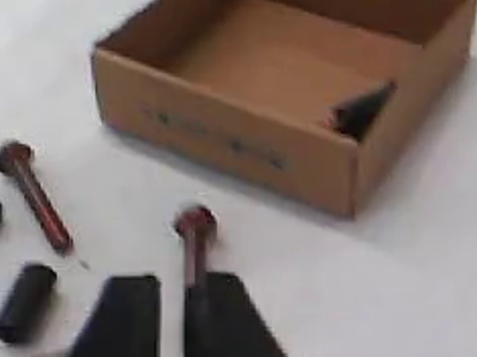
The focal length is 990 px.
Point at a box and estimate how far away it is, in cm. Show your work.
Location: (226, 136)
Endpoints: (153, 1), (433, 109)
Apparent span = √((433 − 153)² + (109 − 1)²) = 300 px
Actual span ≈ 15.5 cm
Depth = focal length × actual span ÷ apparent span = 990 × 15.5 ÷ 300 = 51.1 cm
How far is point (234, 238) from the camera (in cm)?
45.5
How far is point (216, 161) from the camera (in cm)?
48.5
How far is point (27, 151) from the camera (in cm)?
49.5
